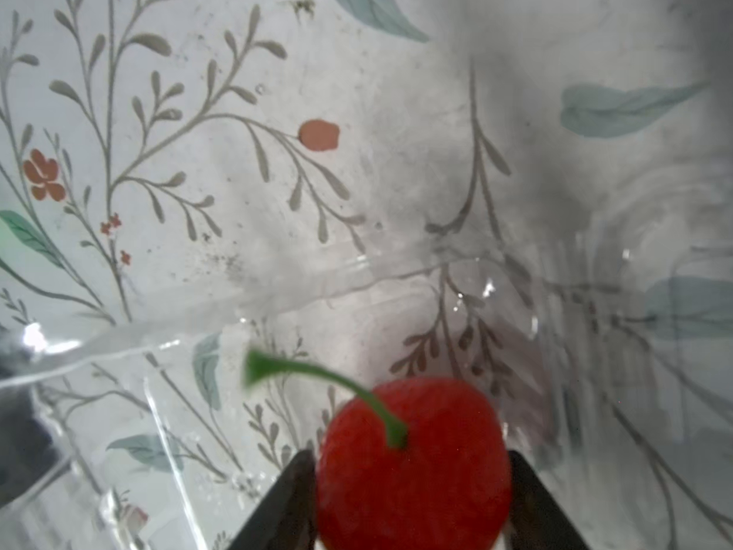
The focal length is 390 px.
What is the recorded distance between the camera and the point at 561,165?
0.08 m

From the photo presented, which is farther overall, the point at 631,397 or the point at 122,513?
the point at 122,513

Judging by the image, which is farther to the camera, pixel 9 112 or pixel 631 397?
pixel 9 112

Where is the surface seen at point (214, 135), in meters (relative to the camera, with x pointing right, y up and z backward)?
(-0.039, 0.035, -0.108)

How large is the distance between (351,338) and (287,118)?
0.184ft

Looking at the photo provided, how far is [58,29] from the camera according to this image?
0.382 ft

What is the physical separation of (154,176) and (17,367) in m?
0.10

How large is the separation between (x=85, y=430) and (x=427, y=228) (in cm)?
15.1

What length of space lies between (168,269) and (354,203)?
0.06 metres

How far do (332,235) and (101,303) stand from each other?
0.09 m

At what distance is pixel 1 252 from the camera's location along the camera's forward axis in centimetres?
15.2

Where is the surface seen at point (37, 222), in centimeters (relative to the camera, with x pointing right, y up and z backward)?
(-10.6, 1.7, -14.1)

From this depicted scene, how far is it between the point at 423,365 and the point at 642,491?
60 millimetres

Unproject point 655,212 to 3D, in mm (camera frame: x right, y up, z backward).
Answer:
(60, 12, -75)

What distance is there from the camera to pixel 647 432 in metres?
0.09

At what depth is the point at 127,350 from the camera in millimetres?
143

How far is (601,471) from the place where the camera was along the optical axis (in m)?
0.10

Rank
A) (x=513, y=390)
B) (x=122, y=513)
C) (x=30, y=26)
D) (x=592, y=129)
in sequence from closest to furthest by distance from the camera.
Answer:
1. (x=592, y=129)
2. (x=513, y=390)
3. (x=30, y=26)
4. (x=122, y=513)

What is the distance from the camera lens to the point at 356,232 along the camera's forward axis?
0.332 ft

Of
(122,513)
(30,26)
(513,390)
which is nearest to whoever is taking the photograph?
(513,390)

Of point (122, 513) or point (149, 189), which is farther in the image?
point (122, 513)

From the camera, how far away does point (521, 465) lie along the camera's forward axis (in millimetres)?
86

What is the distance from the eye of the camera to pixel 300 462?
0.296ft
